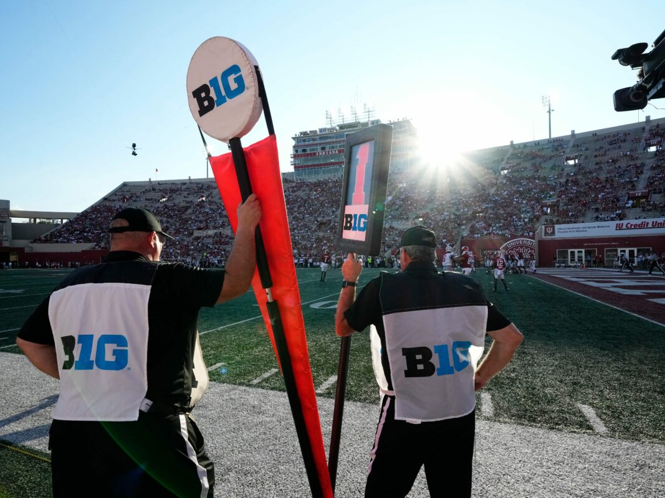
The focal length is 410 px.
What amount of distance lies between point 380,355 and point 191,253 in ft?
160

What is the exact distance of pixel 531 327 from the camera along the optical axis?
30.1ft

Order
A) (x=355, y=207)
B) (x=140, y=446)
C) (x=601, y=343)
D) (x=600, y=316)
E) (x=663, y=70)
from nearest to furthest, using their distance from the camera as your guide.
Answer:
1. (x=140, y=446)
2. (x=355, y=207)
3. (x=663, y=70)
4. (x=601, y=343)
5. (x=600, y=316)

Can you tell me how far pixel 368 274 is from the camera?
27079mm

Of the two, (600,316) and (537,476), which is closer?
(537,476)

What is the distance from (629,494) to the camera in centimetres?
294

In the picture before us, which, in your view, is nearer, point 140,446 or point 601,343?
point 140,446

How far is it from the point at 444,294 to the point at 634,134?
56.3 metres

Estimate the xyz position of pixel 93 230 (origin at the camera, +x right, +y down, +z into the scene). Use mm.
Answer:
(-32683, -2597, 54329)

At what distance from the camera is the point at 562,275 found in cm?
2527

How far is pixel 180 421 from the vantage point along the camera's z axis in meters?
1.69

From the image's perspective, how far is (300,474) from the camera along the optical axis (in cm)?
322

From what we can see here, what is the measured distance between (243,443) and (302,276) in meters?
23.4

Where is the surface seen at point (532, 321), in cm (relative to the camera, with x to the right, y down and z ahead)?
(479, 174, 992)

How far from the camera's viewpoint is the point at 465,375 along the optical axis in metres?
2.16

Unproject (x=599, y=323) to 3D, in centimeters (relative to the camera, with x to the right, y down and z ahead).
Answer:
(608, 170, 949)

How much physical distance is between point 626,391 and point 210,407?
4963 mm

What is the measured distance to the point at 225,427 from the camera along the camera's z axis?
400 centimetres

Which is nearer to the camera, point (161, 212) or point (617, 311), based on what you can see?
point (617, 311)

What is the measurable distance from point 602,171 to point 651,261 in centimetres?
2218

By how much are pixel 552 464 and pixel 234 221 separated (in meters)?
3.31

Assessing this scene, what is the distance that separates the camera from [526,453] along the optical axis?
351 centimetres

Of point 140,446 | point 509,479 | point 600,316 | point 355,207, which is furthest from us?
point 600,316
